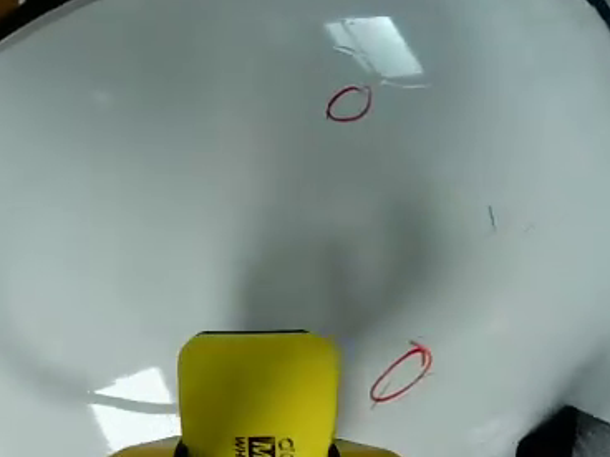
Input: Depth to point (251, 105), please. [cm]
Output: 18.1 cm
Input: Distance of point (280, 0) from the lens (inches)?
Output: 7.7 in
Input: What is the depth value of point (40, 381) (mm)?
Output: 140 mm
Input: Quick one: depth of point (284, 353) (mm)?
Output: 89 mm
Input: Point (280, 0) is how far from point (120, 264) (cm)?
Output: 19.0 cm
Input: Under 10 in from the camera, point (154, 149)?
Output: yes
